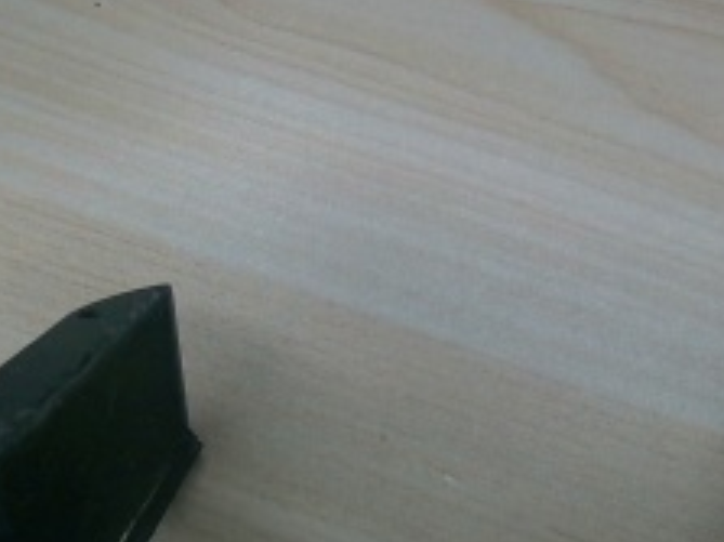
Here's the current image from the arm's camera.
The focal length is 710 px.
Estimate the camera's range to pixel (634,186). Roughly 11 centimeters
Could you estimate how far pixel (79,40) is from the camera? Roughly 14 centimeters
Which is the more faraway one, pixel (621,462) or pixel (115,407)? Pixel (621,462)
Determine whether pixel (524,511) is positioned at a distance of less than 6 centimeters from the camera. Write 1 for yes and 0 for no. 0
